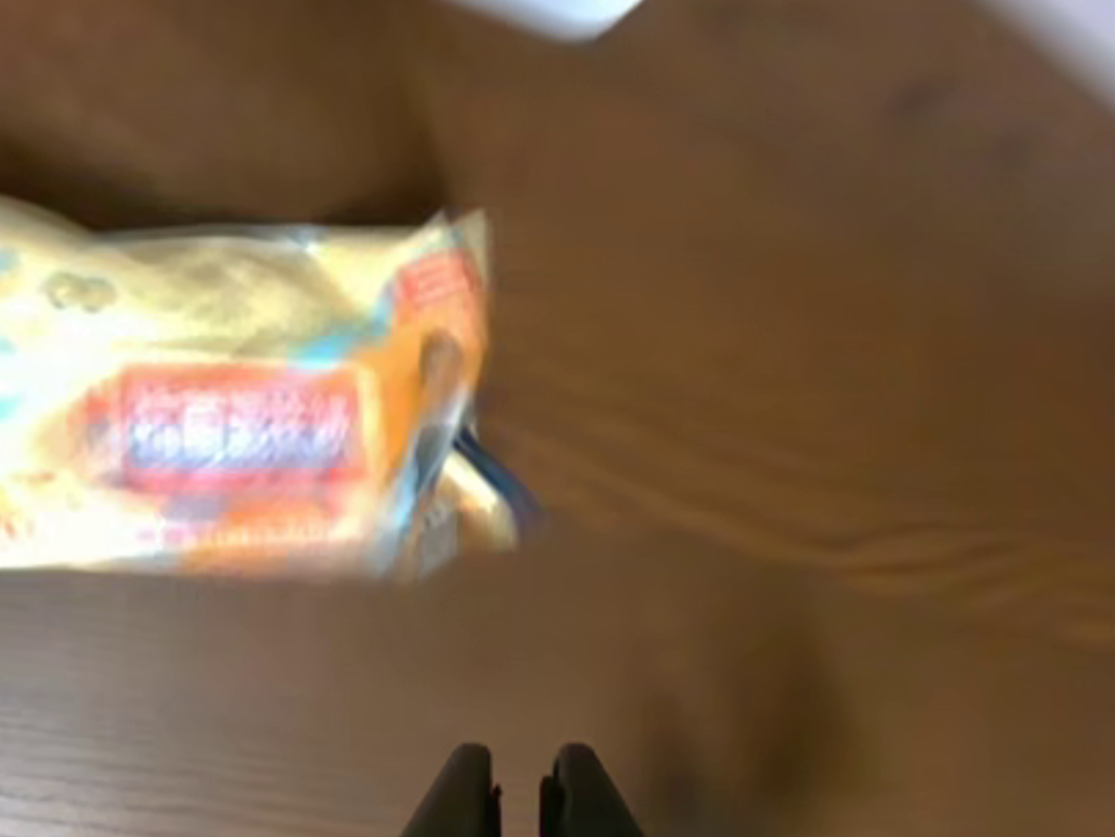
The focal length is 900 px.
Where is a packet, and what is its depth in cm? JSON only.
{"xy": [172, 397], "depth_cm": 30.1}
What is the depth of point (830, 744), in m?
0.536
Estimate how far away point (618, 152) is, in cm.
41.3
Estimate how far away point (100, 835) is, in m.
0.348
